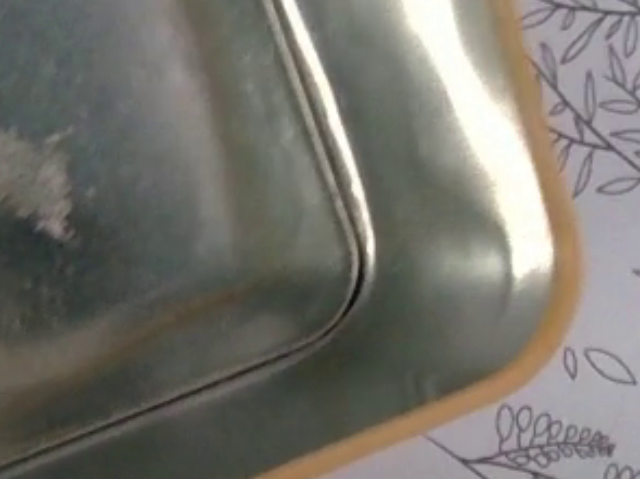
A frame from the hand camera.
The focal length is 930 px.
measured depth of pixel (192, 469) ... 5 in
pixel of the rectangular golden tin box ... (450, 248)
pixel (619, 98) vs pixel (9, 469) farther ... pixel (619, 98)
